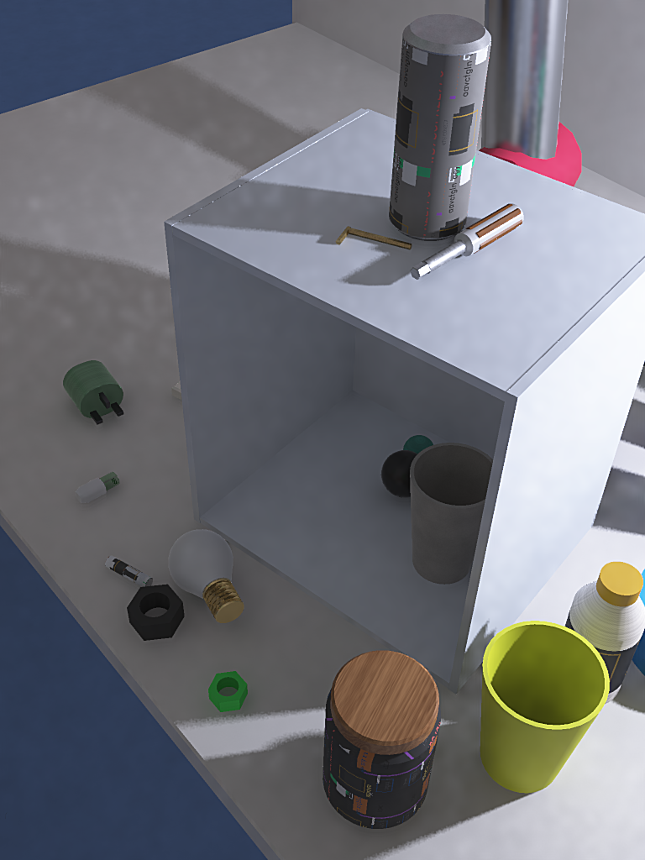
**Question:** I'd like to know the distance between the nut at (222, 683) and the cup at (538, 691). Use inches.
**Answer:** The cup at (538, 691) lies at a distance from the nut at (222, 683) of about 9.3 inches.

**Question:** what depth is the cup at (538, 691) at
Use inches.
**Answer:** Along the camera's viewing axis, the cup at (538, 691) is 28.8 inches out.

**Question:** Depth-wise, how much farther is the spot at (116, 225) than the can at (437, 124)? Use inches.
**Answer:** Along the depth axis, the spot at (116, 225) lies beyond the can at (437, 124) by 24.7 inches.

